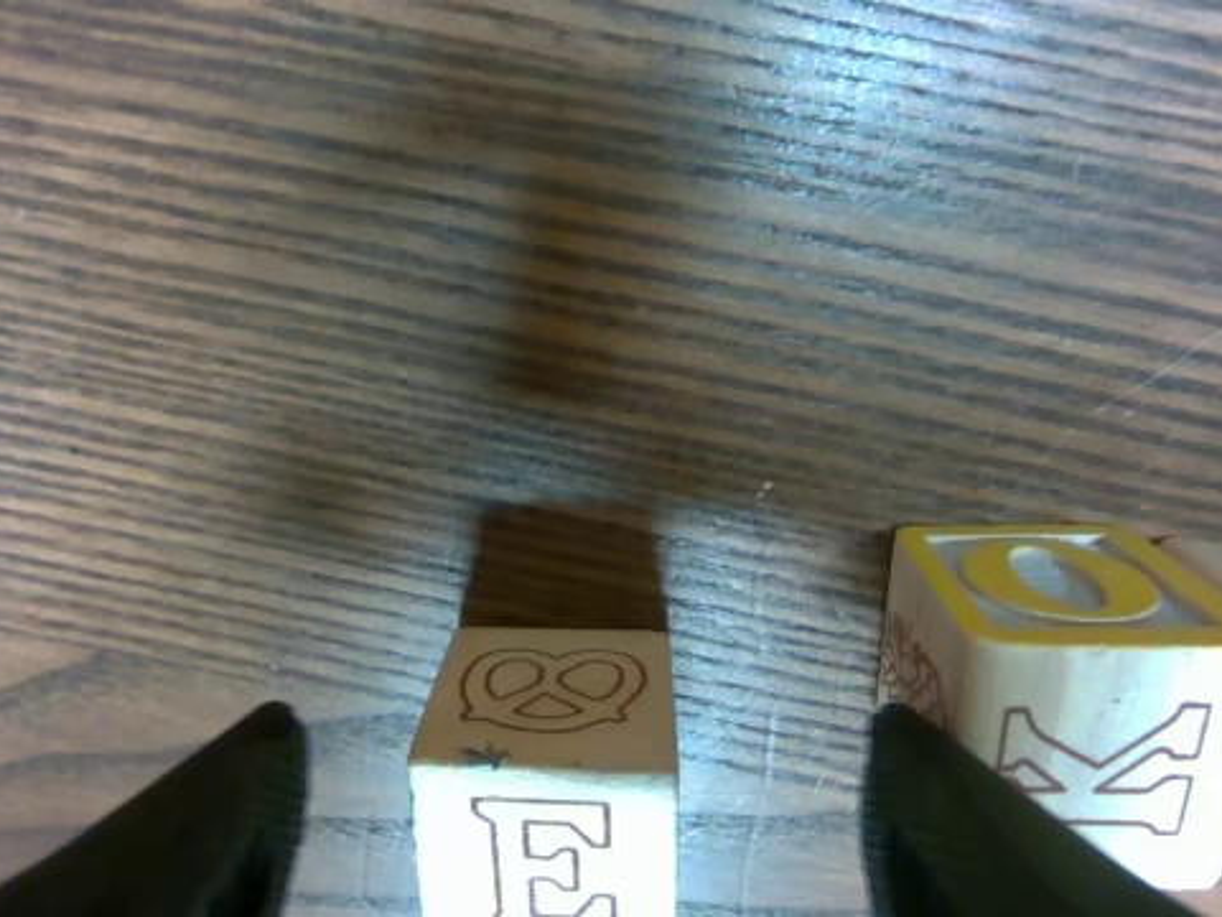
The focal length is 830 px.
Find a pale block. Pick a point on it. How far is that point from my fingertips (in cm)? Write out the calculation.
Where the fingertips would meet: pixel (565, 752), depth ≈ 9.5 cm
Pale block: pixel (546, 747), depth ≈ 9.2 cm
Forward = object depth − fingertip depth = 9.2 − 9.5 = -0.3 cm
Right of the fingertips ≈ -0.2 cm
Down from the fingertips ≈ -0.2 cm
Distance = √(forward² + right² + down²) = √((-0.3)² + (-0.2)² + (-0.2)²) = 0.4 cm
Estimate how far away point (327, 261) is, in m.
0.10
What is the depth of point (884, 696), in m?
0.12
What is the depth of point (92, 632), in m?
0.12
